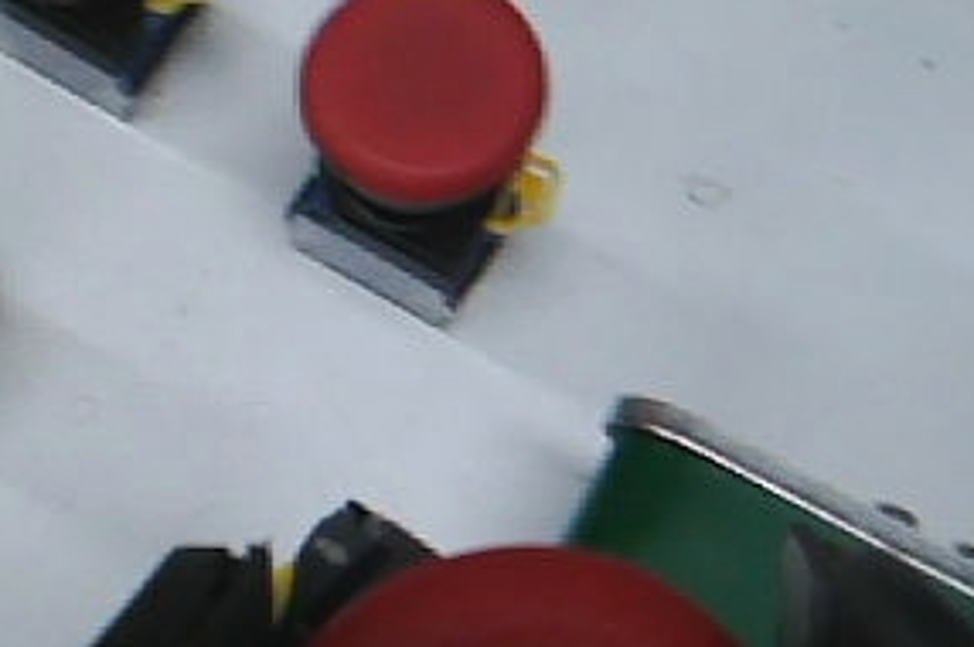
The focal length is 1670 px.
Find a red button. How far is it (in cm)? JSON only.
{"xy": [427, 69], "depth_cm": 25.6}
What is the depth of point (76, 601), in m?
0.30
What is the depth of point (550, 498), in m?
0.32
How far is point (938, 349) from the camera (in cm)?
33.3
